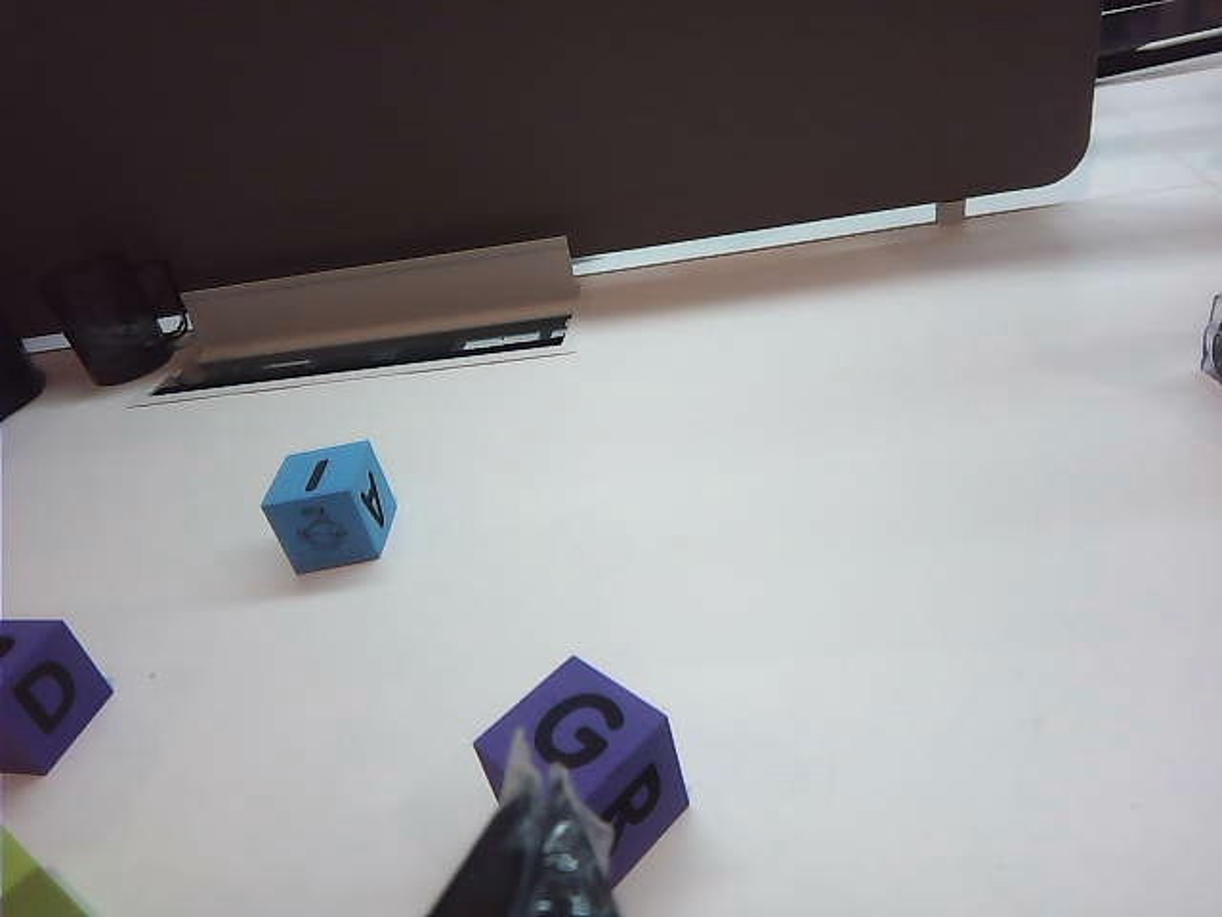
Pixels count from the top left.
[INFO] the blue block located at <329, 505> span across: 7.1 cm
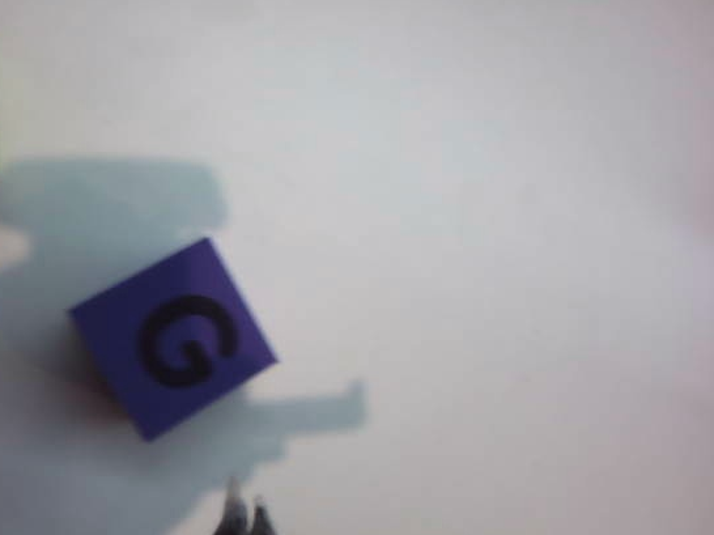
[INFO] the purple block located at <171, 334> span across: 5.0 cm
